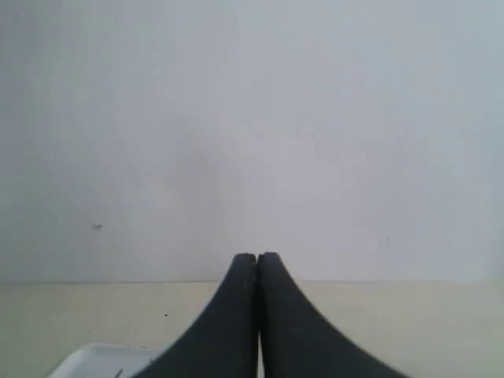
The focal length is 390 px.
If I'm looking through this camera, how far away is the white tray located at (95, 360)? about 56.5 cm
